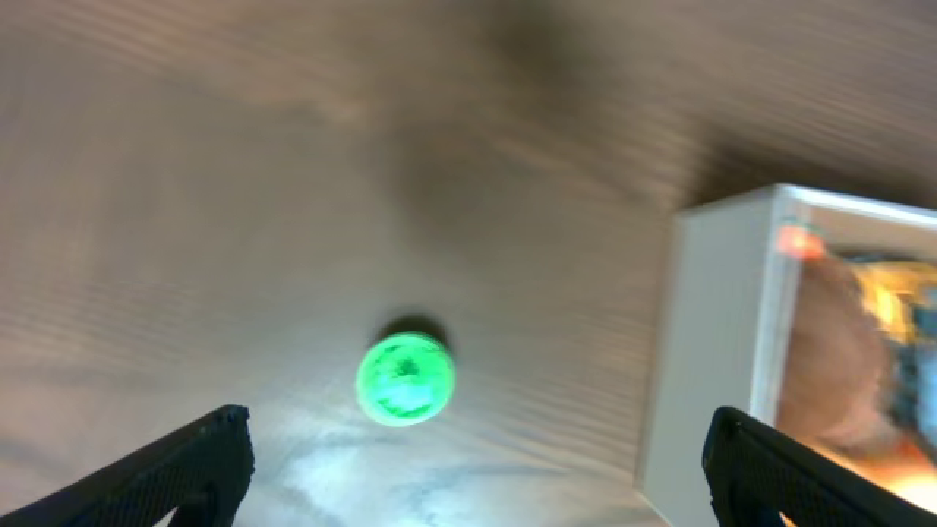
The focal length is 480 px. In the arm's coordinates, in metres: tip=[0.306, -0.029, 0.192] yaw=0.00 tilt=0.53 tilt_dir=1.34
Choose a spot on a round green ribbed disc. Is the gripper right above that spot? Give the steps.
Round green ribbed disc: at (407, 371)
Where the gripper would land: (428, 340)
Gap right in the image ≈ -0.012 m
Gap up in the image ≈ -0.017 m
Image right, in the arm's axes = (cos(yaw), sin(yaw)) = (cos(0.00), sin(0.00)) = (1.000, 0.000)
Image up, in the arm's axes = (-sin(yaw), cos(yaw)) = (0.000, 1.000)
Move = gap right * image right + gap up * image up = -0.012 * (1.000, 0.000) + (-0.017) * (0.000, 1.000) = (-0.012, -0.017) m
Goal = tip + move = (0.306, -0.029) + (-0.012, -0.017) = (0.294, -0.046) m
Length of the move = sqrt((-0.012)^2 + (-0.017)^2) = 0.021 m
Lined up (within 0.02 m)? 0.021 >= 0.02, so no
